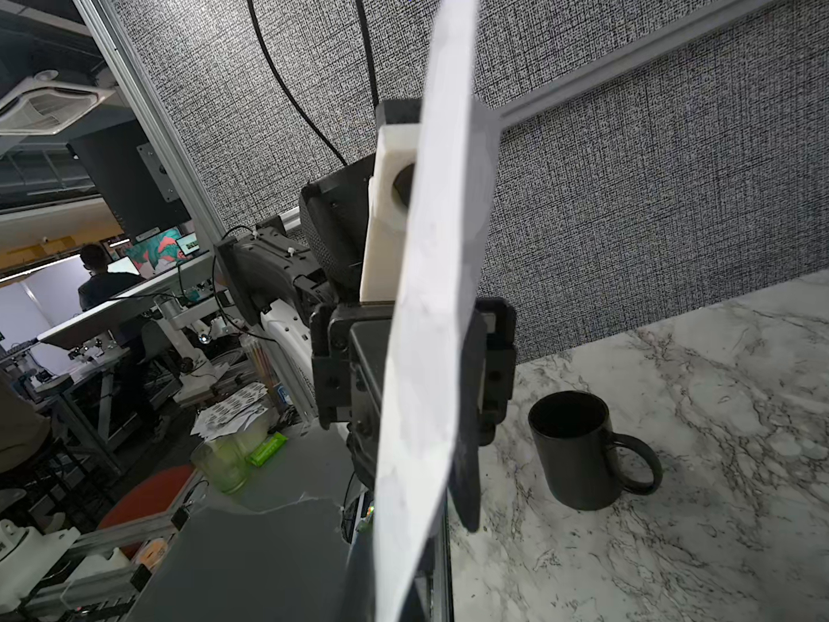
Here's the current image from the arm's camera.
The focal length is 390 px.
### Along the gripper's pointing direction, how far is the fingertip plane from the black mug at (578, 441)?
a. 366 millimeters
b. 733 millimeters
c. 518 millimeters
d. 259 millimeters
d

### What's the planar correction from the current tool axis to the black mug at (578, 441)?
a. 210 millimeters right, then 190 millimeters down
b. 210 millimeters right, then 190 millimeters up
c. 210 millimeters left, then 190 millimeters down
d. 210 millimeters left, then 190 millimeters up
a

